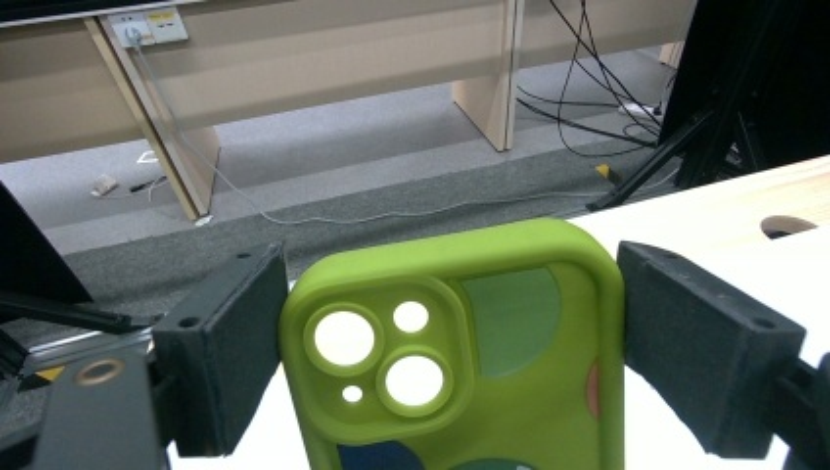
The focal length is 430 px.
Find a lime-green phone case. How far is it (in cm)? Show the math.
Location: (451, 331)
Edge pixels: (280, 344), (621, 344)
Apparent size = 621 - 280 = 341 px
True size ≈ 7.2 cm
Depth = focal length * true size / apparent size = 430 * 7.2 / 341 = 9.1 cm
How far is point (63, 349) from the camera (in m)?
1.115
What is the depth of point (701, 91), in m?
1.192
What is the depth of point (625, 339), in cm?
9.2
